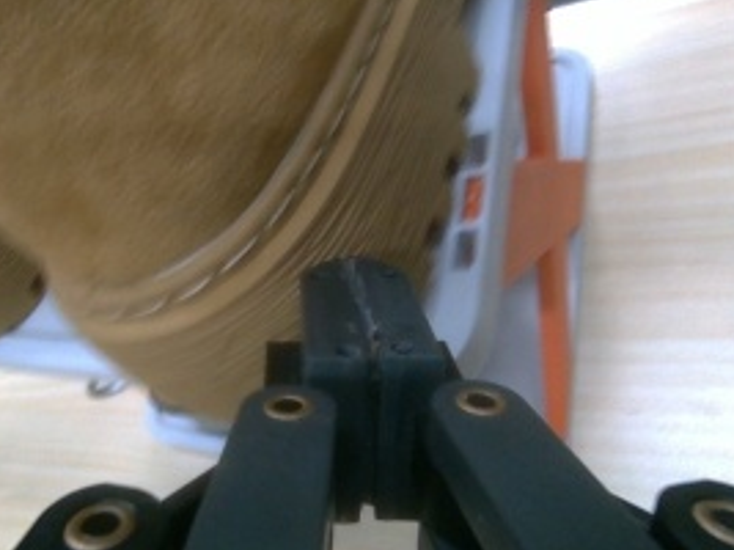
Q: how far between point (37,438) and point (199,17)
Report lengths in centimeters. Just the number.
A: 40.1
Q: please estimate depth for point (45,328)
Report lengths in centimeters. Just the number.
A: 19.4
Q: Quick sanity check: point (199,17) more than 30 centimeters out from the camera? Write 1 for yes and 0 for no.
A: 0
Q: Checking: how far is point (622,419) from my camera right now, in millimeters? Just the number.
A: 267
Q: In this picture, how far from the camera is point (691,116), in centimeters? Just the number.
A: 30.8
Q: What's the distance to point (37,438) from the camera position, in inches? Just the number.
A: 16.1
